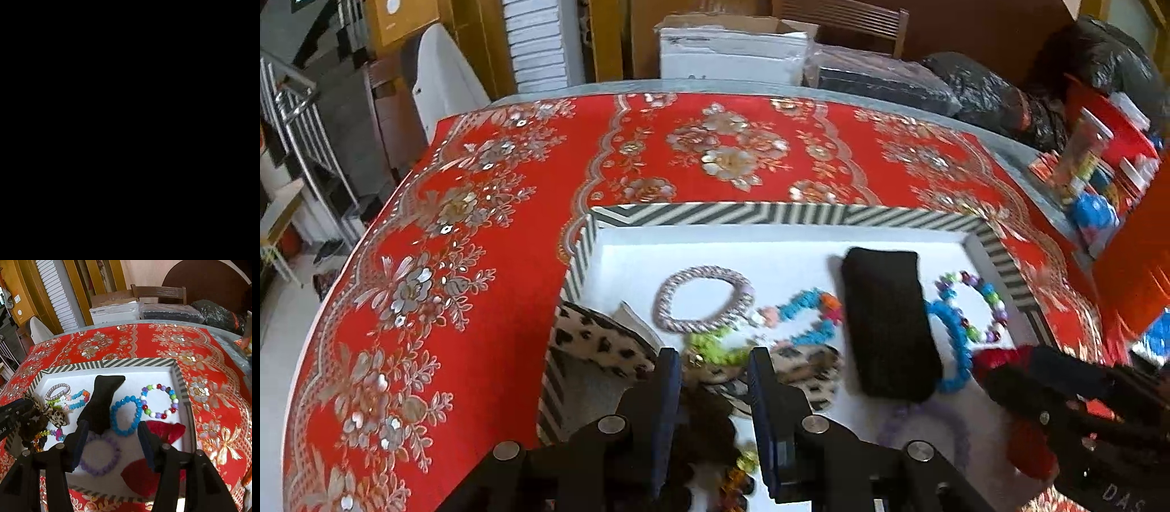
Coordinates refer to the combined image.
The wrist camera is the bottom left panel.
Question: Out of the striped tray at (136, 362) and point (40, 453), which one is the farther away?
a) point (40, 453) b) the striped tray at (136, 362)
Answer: b)

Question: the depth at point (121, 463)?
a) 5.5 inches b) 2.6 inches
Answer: a)

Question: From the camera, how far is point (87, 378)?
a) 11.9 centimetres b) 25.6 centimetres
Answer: b)

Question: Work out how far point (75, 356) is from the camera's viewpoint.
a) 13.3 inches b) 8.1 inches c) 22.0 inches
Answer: a)

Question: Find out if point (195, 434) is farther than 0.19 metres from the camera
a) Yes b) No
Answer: b)

